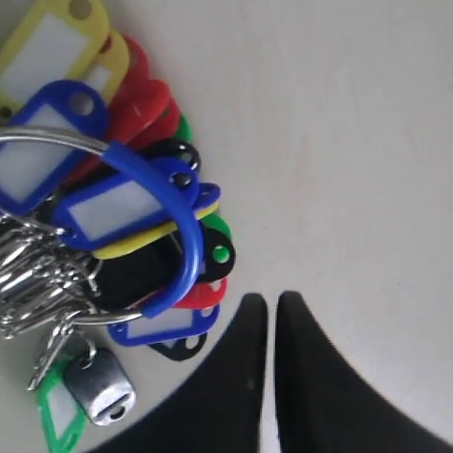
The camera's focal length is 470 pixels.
### How far apart sideways are the gripper tips and the silver metal tag near [99, 389], and in what direction? Measure in inches. Roughly is fine.
3 inches left

### In the approach direction, what's the distance between the fingertips and the silver metal tag near [99, 389]? Measure in inches. Roughly is fine.
approximately 2 inches

